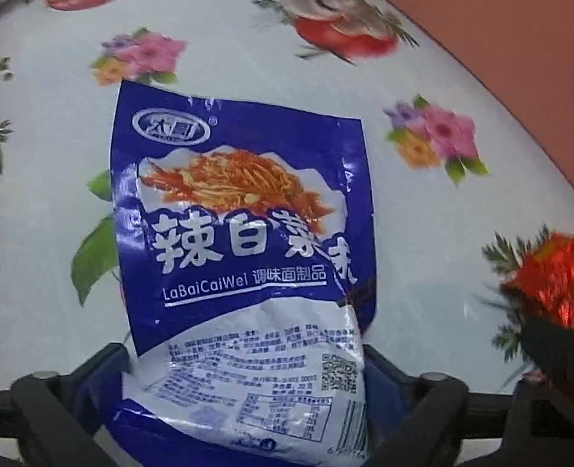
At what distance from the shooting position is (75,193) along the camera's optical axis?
0.19 metres

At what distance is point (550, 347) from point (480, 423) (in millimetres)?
91

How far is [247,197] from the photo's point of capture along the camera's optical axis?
167mm

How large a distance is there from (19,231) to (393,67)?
0.22 meters

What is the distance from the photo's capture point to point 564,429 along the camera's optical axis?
7.4 cm

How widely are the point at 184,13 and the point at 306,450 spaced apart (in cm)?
25.9

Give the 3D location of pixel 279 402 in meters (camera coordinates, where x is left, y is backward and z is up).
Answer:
(0.002, -0.133, -0.052)

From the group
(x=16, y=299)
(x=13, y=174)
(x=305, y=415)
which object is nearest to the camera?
(x=305, y=415)

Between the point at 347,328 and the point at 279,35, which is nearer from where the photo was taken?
the point at 347,328

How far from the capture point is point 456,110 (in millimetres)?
238

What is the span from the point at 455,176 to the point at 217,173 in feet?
0.39

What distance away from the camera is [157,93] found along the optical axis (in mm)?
179

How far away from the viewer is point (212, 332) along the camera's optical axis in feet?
0.48

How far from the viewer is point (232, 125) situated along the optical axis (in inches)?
7.27

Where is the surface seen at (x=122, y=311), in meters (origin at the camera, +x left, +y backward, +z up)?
(0.063, -0.165, -0.030)

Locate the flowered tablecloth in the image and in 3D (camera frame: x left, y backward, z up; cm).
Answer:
(242, 20), at (2.6, -26.4, 13.5)

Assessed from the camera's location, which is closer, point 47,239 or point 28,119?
point 47,239

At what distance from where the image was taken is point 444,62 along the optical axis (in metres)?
0.26
